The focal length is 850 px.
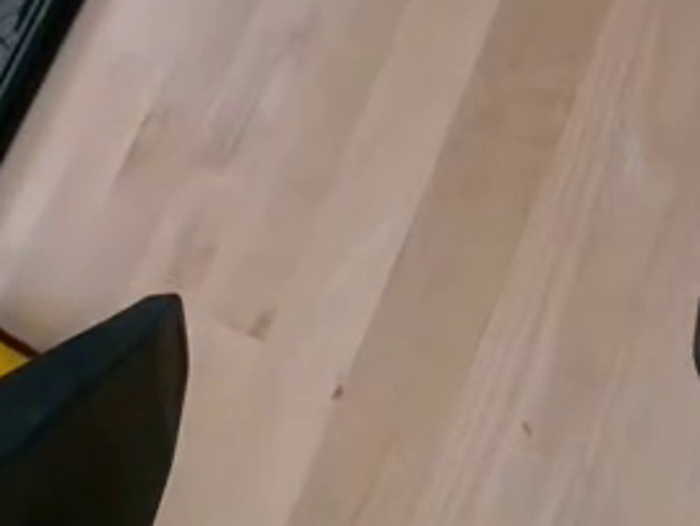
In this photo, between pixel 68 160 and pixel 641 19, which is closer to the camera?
pixel 641 19

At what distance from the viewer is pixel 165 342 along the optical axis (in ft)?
0.32

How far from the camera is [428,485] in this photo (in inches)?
11.57

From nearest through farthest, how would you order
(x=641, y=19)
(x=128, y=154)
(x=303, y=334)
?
(x=641, y=19), (x=303, y=334), (x=128, y=154)

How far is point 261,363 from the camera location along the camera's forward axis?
1.154 ft

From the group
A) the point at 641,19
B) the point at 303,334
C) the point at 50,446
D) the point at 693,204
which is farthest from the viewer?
the point at 303,334

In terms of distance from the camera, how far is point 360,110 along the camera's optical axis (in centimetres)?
36.7

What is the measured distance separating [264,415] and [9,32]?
229.8cm

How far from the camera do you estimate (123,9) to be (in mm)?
498

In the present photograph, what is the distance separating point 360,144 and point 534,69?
81mm

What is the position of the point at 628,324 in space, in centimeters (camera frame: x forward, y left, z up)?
(27.3, -9.0, -1.9)

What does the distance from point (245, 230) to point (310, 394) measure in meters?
0.09

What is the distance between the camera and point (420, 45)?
1.180ft

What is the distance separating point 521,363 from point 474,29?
14.3cm

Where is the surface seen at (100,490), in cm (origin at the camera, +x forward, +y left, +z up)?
(8.4, 2.4, -2.2)

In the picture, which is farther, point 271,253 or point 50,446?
point 271,253

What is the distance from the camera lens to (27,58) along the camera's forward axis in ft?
1.67

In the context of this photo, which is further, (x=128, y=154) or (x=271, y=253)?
(x=128, y=154)

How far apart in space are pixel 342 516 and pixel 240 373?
3.05 inches

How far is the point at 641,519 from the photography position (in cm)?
25.3

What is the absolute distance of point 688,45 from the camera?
290mm

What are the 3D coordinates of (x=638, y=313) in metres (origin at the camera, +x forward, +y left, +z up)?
(0.272, -0.093, -0.016)

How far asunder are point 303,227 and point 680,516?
185mm
